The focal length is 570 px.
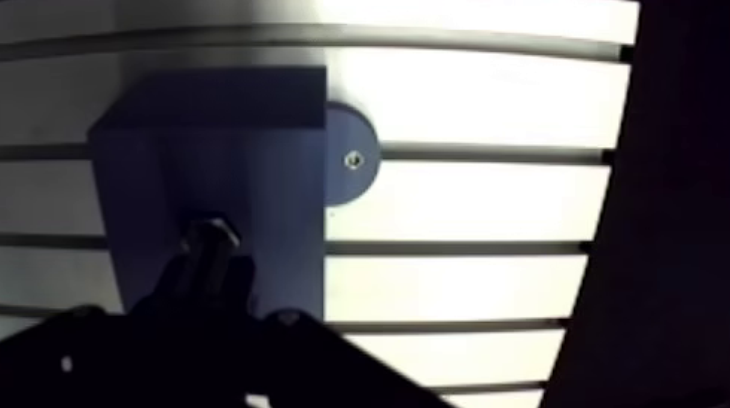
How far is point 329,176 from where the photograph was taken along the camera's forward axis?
23.5 centimetres

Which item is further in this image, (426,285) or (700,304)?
(700,304)

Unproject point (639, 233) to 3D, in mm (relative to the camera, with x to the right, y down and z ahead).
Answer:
(753, 78, 1431)

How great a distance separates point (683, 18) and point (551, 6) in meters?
1.205

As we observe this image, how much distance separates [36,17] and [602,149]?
0.264 metres

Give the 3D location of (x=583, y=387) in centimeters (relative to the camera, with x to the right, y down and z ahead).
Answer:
(72.3, 59.6, 170.5)

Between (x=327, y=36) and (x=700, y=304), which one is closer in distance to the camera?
(x=327, y=36)

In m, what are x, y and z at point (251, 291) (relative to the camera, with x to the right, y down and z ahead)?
(-0.031, 0.024, 0.153)

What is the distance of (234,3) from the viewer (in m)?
0.210

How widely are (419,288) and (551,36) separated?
0.136 metres

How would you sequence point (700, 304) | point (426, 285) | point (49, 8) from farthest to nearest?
point (700, 304) > point (426, 285) > point (49, 8)

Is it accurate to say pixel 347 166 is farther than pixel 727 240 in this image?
No

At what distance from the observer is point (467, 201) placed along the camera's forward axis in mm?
259

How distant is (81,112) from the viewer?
0.227m

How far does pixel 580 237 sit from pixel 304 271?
154mm

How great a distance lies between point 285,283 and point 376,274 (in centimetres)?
9.3

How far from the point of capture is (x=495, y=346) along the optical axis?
305 mm

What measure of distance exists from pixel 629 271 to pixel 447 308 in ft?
4.608

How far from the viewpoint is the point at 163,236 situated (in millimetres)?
178

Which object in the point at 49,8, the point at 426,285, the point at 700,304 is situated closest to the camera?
the point at 49,8

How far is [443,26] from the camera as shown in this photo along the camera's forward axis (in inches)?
8.63

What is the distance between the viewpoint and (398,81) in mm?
230

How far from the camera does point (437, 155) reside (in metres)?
0.252
